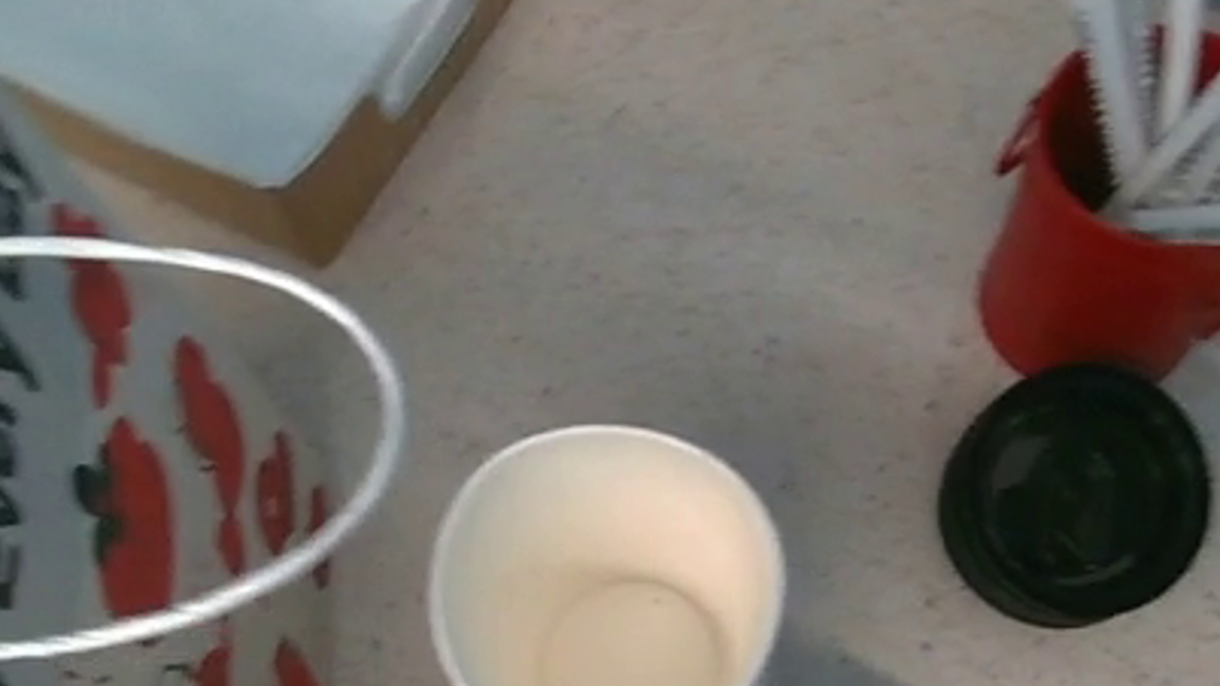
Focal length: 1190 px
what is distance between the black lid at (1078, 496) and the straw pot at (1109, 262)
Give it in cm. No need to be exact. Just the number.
8
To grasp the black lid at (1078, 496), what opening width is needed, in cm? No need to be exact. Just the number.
10
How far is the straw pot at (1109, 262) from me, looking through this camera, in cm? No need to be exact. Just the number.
41
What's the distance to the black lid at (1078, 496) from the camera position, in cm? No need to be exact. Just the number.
43
